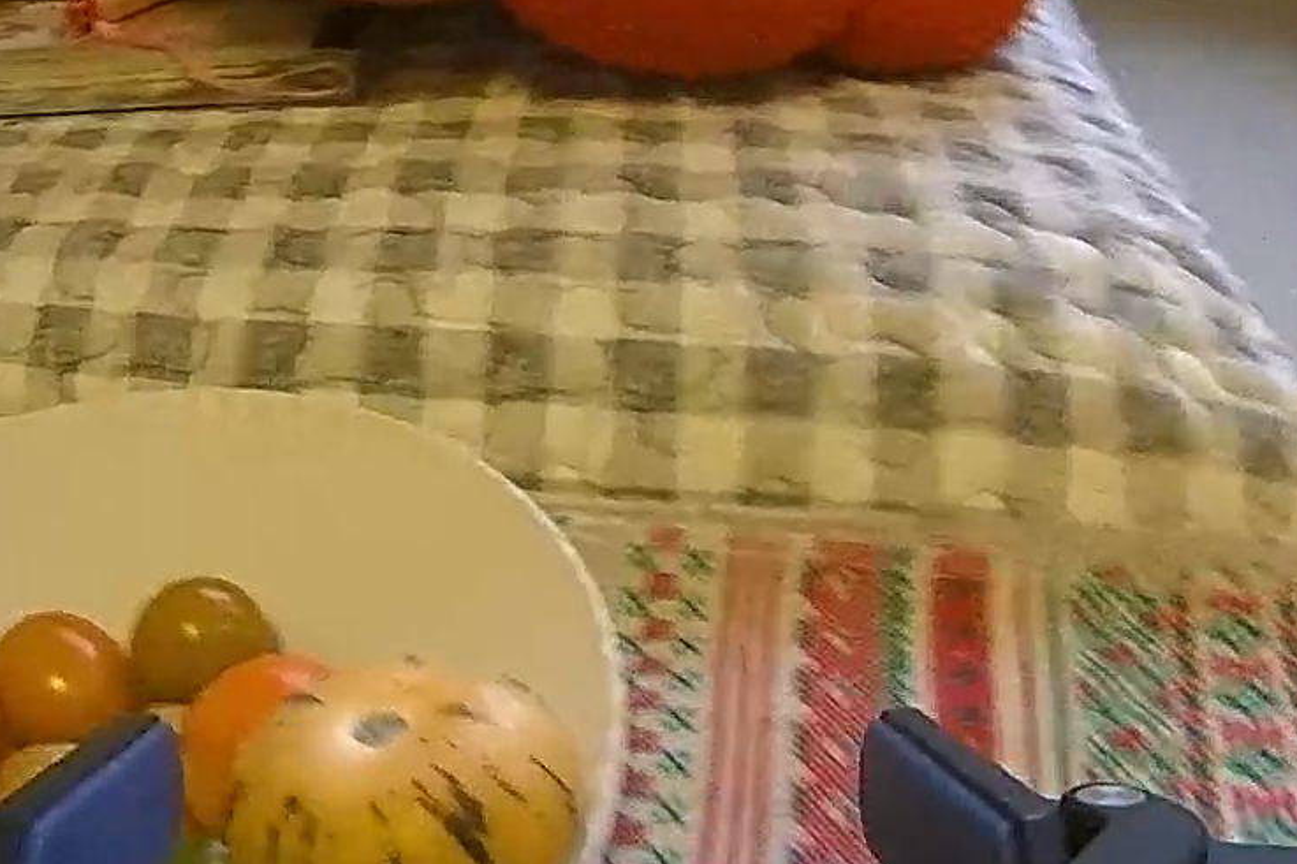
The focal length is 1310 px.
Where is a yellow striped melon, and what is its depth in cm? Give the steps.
Position in the image: (407, 808)
Endpoints: (234, 796), (575, 847)
Apparent size = sqrt((575 - 234)^2 + (847 - 796)^2) = 345 px
True size ≈ 5.0 cm
Distance from the camera = focal length * true size / apparent size = 1310 * 5.0 / 345 = 19.0 cm
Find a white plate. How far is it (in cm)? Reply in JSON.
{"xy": [377, 537], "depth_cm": 28.2}
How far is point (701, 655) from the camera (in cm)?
28.1
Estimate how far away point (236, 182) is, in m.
0.369
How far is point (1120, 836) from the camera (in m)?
0.090
